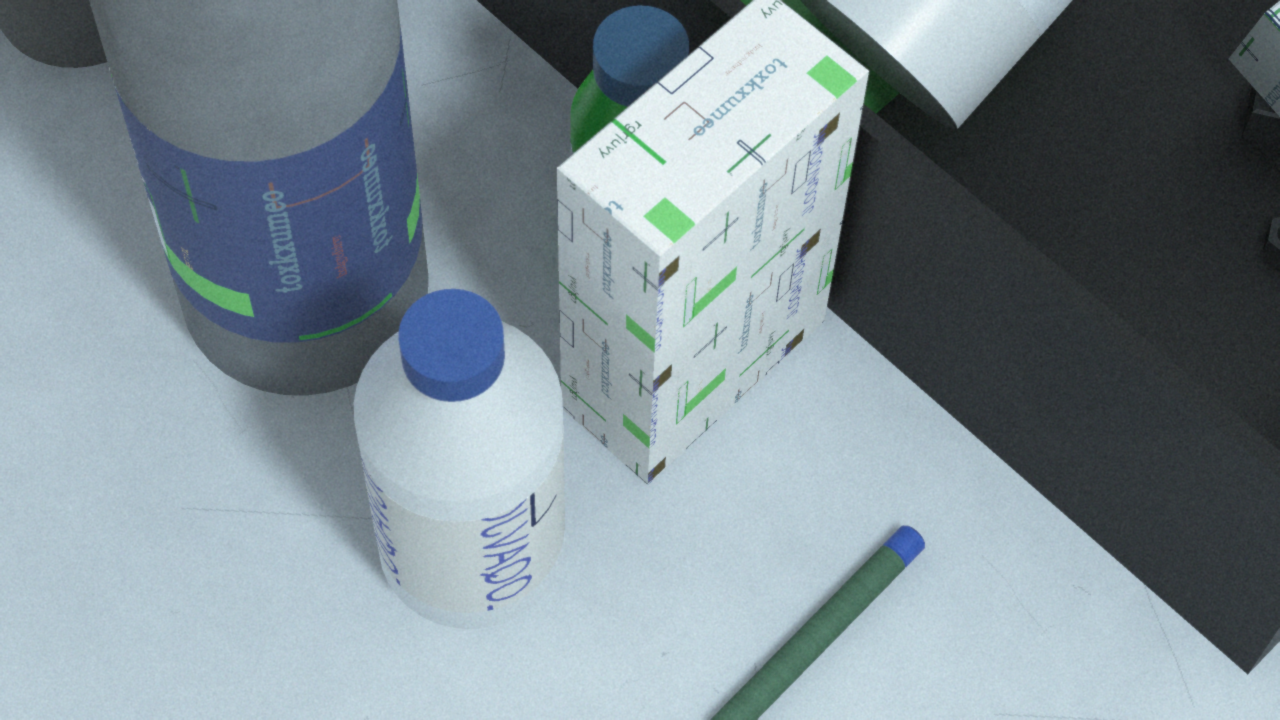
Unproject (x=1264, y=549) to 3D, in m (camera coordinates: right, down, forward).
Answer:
(0.191, 0.058, 0.777)

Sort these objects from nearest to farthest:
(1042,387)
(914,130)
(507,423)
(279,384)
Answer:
1. (507,423)
2. (1042,387)
3. (279,384)
4. (914,130)

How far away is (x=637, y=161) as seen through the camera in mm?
739

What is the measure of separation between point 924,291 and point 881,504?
0.079 metres

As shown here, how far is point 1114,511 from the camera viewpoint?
0.836 m

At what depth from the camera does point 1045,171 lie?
925mm

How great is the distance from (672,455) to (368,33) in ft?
0.689

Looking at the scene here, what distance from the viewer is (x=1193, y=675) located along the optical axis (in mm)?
841

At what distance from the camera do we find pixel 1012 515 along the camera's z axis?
866 mm

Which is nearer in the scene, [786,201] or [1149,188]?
[786,201]

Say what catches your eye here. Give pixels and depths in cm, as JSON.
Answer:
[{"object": "box", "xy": [704, 233], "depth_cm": 74.1}]

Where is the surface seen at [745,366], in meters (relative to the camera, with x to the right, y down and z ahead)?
(0.036, 0.002, 0.862)

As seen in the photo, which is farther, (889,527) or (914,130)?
(914,130)

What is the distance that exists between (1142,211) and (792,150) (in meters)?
0.216

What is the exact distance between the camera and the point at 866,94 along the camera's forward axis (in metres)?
0.882

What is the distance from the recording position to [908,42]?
0.794m

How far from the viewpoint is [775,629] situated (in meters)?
0.845

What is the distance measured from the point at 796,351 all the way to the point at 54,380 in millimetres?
259
